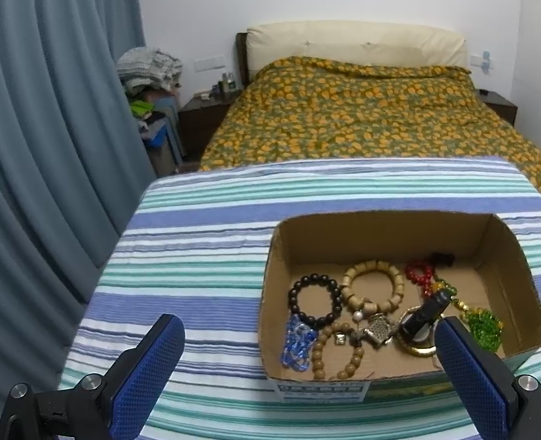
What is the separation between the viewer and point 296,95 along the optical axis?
68.95 inches

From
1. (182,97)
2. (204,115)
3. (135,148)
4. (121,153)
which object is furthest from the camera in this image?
(182,97)

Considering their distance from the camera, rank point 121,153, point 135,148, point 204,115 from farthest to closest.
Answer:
point 204,115 > point 135,148 > point 121,153

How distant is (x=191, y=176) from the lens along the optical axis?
26.03 inches

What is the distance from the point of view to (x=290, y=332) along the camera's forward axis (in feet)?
1.095

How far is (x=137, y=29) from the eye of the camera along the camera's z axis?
6.175ft

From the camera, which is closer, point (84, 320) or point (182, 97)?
point (84, 320)

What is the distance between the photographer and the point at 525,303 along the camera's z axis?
236 mm

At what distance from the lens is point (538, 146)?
64.62 inches

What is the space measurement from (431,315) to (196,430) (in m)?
0.281

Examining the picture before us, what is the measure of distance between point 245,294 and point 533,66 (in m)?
2.752

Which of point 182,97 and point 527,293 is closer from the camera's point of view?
point 527,293

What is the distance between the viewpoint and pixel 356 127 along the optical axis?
143.5 cm

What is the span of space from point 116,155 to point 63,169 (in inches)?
14.77

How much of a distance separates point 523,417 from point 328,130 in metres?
1.509

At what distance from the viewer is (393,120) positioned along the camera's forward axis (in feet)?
4.840

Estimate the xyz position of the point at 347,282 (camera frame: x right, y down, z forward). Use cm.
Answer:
(9.6, 7.8, 36.6)

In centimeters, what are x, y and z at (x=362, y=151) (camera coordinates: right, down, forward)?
(39.1, -30.1, 123.2)

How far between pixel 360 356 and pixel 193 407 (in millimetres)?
197

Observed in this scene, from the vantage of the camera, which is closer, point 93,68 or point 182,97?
point 93,68

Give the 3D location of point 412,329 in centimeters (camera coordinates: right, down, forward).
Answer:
(15.1, 11.8, 28.2)

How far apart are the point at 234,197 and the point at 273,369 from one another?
1.189 ft

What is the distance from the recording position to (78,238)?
1.337m
